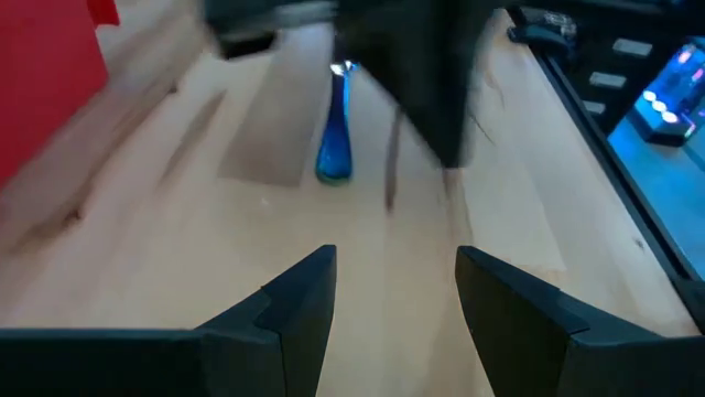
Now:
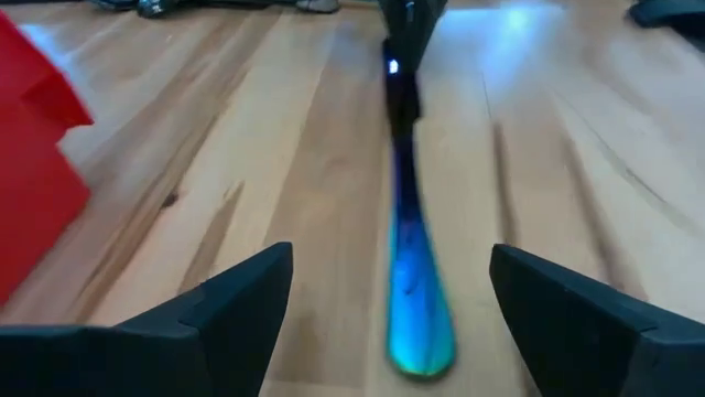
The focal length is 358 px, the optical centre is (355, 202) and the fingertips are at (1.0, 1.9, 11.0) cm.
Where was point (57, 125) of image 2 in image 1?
[98, 18]
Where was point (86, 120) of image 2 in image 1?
[115, 20]
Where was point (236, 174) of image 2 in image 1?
[220, 83]
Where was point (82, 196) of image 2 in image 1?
[105, 76]
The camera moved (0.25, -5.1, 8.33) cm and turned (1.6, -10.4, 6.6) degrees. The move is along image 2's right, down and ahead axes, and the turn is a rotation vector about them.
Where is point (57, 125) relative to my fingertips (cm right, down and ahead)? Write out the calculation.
Match in image 1: (98, 18)
Lens distortion: small
Corrected for the turn = (98, 18) rotated by (-1.6, 10.4, -6.6) degrees = (172, 72)
Shift in x = 172 - 57 = 115 px
Pixels from centre = 172 - 355 = -183 px
Depth = (focal length * move right - pixels from centre * move ahead) / shift = (358 * 0.25 - (-183) * 8.33) / 115 = (89.5 - (-1524.39)) / 115 = 1613.89 / 115 = 14.0 cm
Right of the camera ~ -11.8 cm
Down from the camera ~ -3.1 cm
Offset = (right, down, depth) - fingertips = (-11.8, -3.1, 14.0) - (1.0, 1.9, 11.0) = (-12.8, -5.0, 3.0) cm
Is that point where the fingertips would close? no
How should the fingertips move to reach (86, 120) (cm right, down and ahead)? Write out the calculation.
Match in image 1: (115, 20)
Lens distortion: small
Corrected for the turn = (115, 20) rotated by (-1.6, 10.4, -6.6) degrees = (186, 71)
Shift in x = 186 - 86 = 100 px
Pixels from centre = 186 - 355 = -169 px
Depth = (focal length * move right - pixels from centre * move ahead) / shift = (358 * 0.25 - (-169) * 8.33) / 100 = (89.5 - (-1407.77)) / 100 = 1497.27 / 100 = 15.0 cm
Right of the camera = (x - centre x) * depth / focal length = (86 - 355) * 15.0 / 358 = -11.3 cm
Down from the camera = (y - centre y) * depth / focal length = (120 - 202) * 15.0 / 358 = -3.4 cm
Offset = (right, down, depth) - fingertips = (-11.3, -3.4, 15.0) - (1.0, 1.9, 11.0) = (-12.3, -5.3, 4.0) cm
Is that point where the fingertips would close? no
